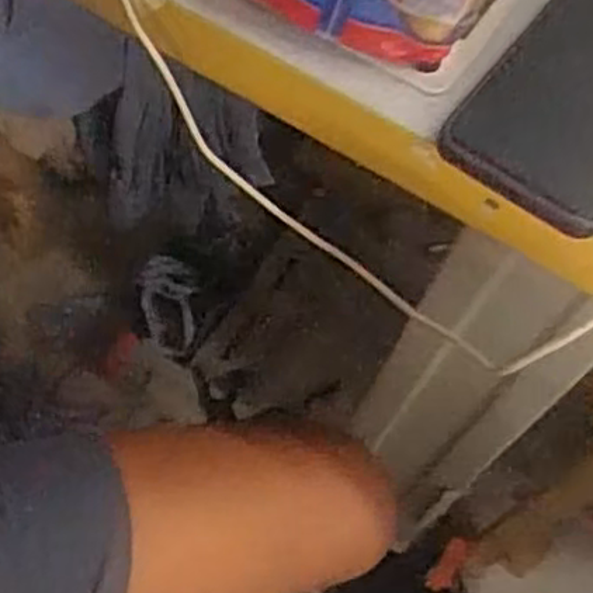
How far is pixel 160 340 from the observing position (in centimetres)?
107.1

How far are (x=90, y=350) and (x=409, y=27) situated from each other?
763 mm

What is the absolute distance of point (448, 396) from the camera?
0.775 metres

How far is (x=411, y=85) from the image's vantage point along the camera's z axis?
1.438ft

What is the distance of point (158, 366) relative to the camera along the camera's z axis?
1088 millimetres

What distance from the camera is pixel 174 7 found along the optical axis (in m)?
0.448

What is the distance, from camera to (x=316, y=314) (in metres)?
1.177

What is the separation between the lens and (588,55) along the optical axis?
1.475 feet

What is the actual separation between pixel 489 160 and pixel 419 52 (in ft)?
0.214

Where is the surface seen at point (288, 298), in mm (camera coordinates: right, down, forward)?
(-14, 4, 1181)

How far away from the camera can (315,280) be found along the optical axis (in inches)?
46.12

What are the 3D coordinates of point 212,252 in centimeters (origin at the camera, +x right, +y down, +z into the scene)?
(-10.9, -5.4, 117.7)

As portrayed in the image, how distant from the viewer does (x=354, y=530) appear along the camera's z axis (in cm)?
58.1

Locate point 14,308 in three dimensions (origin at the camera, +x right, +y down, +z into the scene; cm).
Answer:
(-35.9, 1.5, 114.9)
